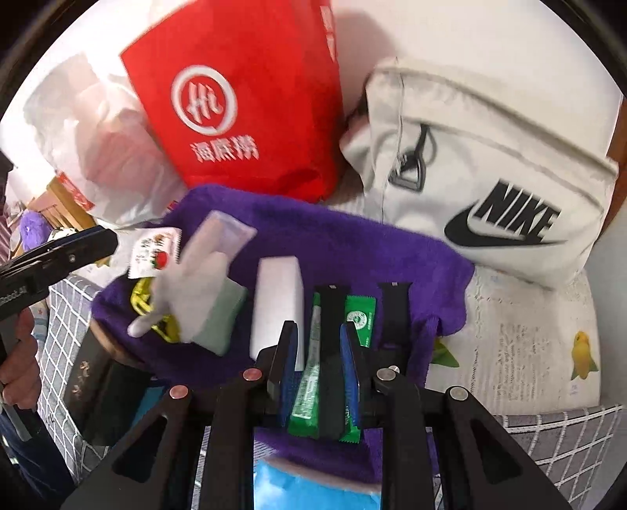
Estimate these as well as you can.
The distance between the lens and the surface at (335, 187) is 11.7in.
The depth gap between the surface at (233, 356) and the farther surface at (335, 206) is 3.9in.
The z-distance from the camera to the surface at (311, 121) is 7.7in.
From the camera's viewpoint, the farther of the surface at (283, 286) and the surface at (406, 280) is the surface at (406, 280).
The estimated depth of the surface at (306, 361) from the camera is 7.4in.
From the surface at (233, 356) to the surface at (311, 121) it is 8.9in.
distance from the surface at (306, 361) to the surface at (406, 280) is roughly 4.6in
